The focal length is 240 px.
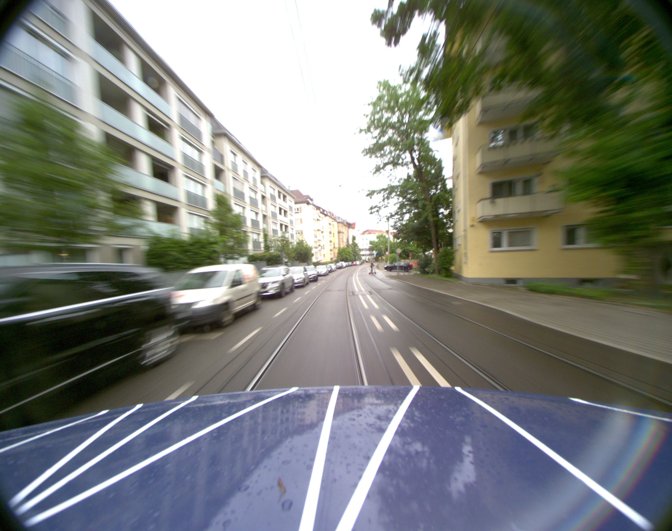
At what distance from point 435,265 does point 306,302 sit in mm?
14832

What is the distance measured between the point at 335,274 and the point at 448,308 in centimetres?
2562

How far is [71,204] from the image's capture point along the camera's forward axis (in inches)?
260

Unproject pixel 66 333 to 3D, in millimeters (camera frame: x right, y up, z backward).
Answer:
(-3098, -750, -2698)

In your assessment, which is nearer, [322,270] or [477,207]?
[477,207]

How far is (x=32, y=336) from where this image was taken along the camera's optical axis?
2.32 meters

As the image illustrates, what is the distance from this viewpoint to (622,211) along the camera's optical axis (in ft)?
22.7

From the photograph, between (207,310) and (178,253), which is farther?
(178,253)

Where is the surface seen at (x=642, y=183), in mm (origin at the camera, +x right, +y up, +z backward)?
(8270, 2305, -6406)

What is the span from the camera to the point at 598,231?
307 inches

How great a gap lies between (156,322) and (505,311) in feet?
31.3

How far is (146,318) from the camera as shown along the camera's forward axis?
3914 millimetres

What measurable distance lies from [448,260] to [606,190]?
1234 cm

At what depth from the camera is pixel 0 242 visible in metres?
6.62

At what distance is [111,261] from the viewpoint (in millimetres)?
11710

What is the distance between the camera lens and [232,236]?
1489cm

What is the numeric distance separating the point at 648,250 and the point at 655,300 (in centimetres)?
151

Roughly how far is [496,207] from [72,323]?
16199mm

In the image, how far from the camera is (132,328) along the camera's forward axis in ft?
11.8

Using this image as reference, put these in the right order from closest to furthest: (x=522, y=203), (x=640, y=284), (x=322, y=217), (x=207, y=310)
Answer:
(x=207, y=310) < (x=640, y=284) < (x=522, y=203) < (x=322, y=217)

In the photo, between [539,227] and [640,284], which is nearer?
[640,284]

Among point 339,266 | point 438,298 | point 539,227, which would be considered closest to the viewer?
point 438,298

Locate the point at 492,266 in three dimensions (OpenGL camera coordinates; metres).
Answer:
(9.48, 0.09, -14.39)
